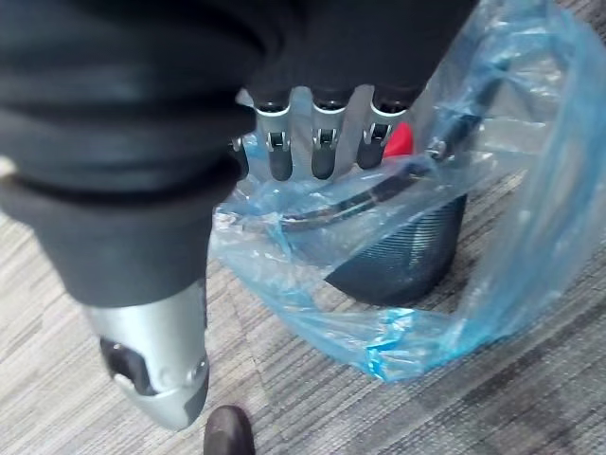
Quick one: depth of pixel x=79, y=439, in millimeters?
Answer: 554 millimeters
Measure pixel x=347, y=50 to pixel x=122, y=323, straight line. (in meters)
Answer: 0.081 meters
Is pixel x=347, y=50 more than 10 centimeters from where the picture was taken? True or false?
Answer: false
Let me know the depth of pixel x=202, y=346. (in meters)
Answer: 0.083 meters
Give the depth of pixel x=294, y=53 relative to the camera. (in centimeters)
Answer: 6.1 centimeters
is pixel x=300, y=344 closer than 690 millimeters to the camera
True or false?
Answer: true
